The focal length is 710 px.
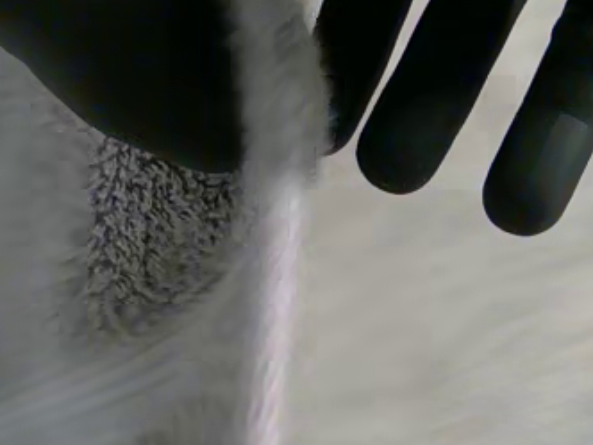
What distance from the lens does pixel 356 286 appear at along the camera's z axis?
56.8 centimetres

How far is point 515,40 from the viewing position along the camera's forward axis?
1.863 feet

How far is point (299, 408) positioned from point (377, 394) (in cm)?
6.4

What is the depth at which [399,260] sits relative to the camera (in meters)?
0.567

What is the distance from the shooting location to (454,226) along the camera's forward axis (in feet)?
1.860

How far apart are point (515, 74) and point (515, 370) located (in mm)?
240

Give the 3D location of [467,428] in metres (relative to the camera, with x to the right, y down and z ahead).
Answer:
(0.137, 0.165, 0.565)

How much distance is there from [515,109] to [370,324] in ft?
0.688

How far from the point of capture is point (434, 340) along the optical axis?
1.857 ft

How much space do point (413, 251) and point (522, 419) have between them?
161mm

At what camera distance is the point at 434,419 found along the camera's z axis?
56.5 centimetres

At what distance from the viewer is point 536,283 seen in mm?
565

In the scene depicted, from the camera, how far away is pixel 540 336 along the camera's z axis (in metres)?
0.565

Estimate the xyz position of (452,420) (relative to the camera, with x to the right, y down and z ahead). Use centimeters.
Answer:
(12.6, 15.9, 56.5)

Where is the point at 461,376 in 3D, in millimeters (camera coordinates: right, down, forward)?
(133, 123, 565)

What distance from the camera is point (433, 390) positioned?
566mm
